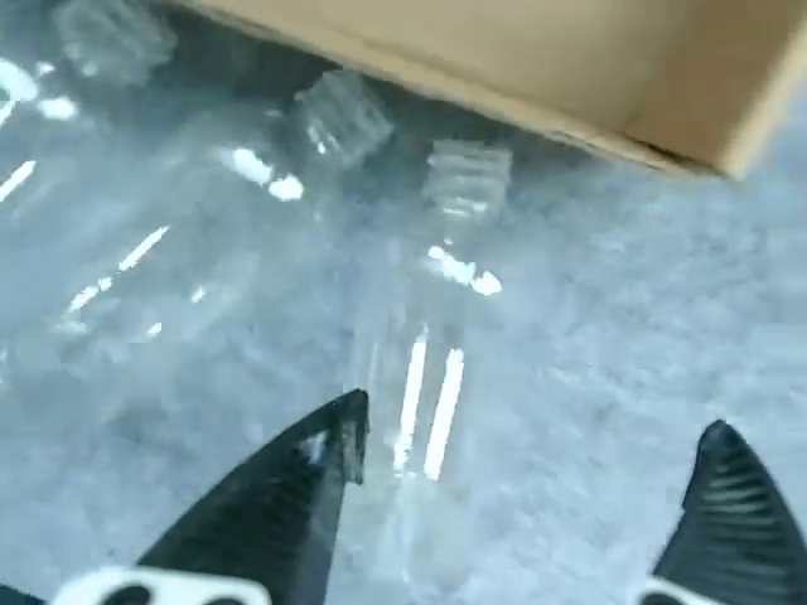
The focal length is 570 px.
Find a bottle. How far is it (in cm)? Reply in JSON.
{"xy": [407, 532], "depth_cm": 19.2}
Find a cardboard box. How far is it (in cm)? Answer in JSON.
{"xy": [668, 85], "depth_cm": 12.6}
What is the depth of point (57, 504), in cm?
19.0
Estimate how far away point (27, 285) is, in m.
0.16
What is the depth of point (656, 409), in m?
0.17
